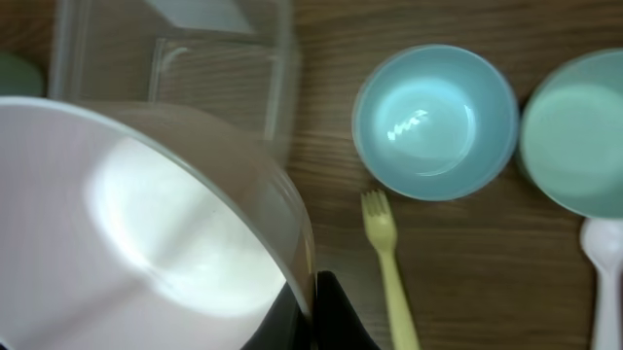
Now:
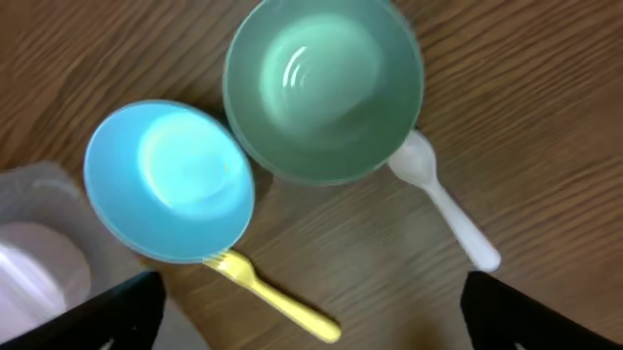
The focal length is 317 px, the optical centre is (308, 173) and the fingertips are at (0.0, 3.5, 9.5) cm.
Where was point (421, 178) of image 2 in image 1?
[603, 261]
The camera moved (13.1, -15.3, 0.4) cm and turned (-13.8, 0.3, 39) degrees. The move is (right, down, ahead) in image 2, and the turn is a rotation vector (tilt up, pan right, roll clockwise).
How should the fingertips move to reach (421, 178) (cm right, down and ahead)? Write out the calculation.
Same point in image 1: (603, 261)
Lens distortion: small
Corrected for the turn = (603, 261) rotated by (13.8, -0.3, -39) degrees = (575, -21)
Shift in y = -21 − 178 = -199 px
Pixels from centre = -21 − 173 = -194 px
Depth = (focal length × move down − pixels from centre × move ahead) ÷ shift = (317 × (-15.3) − (-194) × 0.4) ÷ (-199) = (-4850.1 − (-77.6)) ÷ (-199) = -4772.5 ÷ (-199) = 24.0 cm
Right of the camera = (x − centre x) × depth ÷ focal length = (421 − 308) × 24.0 ÷ 317 = 8.6 cm
Down from the camera = (y − centre y) × depth ÷ focal length = (178 − 173) × 24.0 ÷ 317 = 0.4 cm
Offset = (right, down, depth) − fingertips = (8.6, 0.4, 24.0) − (0.0, 3.5, 9.5) = (8.6, -3.1, 14.5) cm
Between the fingers? no
